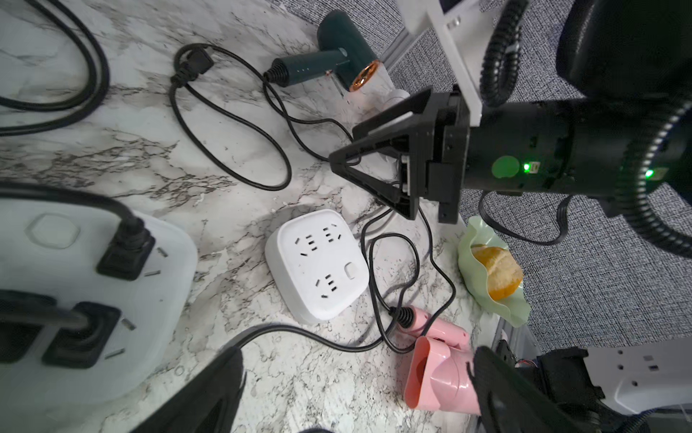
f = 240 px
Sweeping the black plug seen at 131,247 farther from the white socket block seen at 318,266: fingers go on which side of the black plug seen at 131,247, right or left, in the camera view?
Right.
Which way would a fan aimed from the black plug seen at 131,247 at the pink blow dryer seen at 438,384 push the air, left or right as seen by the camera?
Right.
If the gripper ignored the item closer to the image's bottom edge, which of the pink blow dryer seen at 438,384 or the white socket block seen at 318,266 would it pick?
The white socket block.
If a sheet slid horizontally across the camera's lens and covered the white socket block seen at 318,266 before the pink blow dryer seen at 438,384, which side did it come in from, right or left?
Left.
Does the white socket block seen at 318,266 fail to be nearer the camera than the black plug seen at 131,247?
Yes.
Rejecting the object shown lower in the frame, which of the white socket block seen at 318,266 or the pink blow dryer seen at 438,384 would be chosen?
The white socket block.
